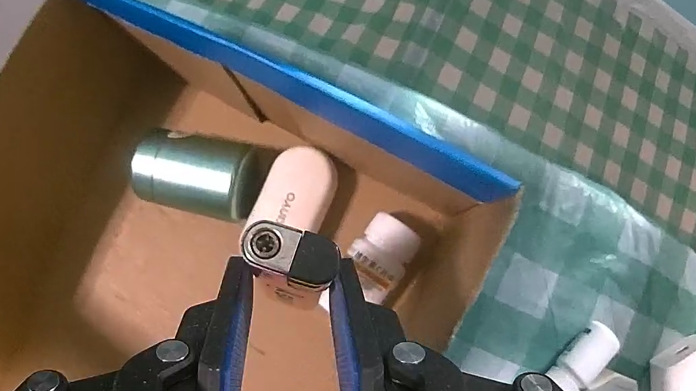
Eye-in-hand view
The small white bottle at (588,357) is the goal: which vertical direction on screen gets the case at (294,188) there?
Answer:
down
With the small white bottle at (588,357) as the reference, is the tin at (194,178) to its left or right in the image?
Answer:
left
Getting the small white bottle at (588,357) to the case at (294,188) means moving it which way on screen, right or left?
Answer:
left
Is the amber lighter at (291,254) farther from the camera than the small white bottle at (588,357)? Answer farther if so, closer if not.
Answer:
closer
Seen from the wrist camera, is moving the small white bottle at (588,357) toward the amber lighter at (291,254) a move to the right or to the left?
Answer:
left
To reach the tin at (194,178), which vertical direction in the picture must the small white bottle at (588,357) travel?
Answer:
up
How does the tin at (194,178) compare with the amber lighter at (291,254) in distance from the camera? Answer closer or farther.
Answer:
farther
